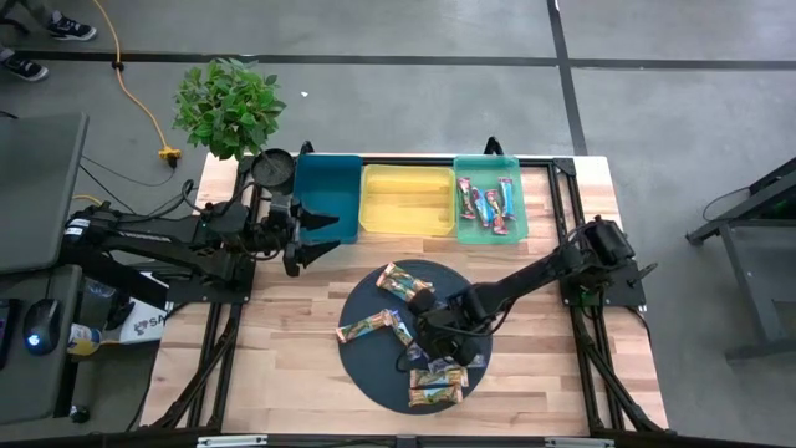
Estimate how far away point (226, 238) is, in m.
0.68
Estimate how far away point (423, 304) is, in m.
0.89
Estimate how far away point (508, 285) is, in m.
0.71
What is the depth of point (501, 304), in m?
0.71
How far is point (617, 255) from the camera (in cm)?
66.2
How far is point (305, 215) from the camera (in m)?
0.79
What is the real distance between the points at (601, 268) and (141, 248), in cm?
88.6
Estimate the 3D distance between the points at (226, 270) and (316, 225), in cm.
27.9
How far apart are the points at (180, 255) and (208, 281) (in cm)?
8.5
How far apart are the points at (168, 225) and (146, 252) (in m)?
0.15
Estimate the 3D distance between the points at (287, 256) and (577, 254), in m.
0.49
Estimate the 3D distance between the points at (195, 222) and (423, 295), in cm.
49.1
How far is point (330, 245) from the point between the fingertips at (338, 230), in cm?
4.5
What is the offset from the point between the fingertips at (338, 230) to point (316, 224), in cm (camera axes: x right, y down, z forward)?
-5.0, -1.2, 3.4
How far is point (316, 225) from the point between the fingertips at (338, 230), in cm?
6.3
